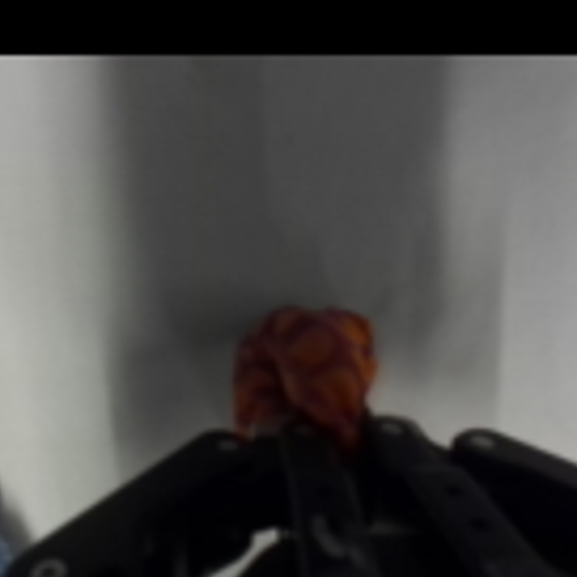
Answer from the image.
* **point <10, 218> camera range (mm):** 158
* **point <210, 409> observed depth (mm):** 175
* **the ball at pixel <307, 371> camera distance (mm):** 128
* **point <210, 409> ↔ the ball at pixel <307, 371> distance (mm):** 61
* **point <44, 235> depth (mm):** 160
* **deeper object, point <350, 269> vs point <125, 498>:** point <350, 269>
